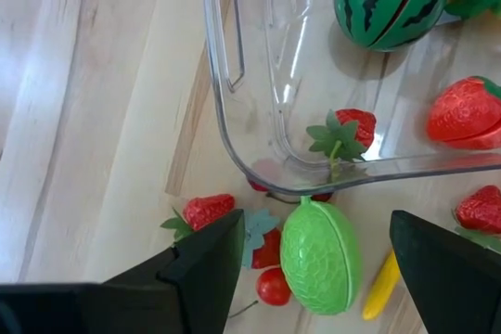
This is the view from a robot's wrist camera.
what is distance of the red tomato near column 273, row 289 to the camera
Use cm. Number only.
19.5
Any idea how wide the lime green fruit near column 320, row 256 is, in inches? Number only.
1.9
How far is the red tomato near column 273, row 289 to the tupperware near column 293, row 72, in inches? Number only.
5.9
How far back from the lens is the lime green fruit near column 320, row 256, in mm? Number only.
173
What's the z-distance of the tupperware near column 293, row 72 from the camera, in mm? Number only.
217
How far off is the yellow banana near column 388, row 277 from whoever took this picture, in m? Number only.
0.203
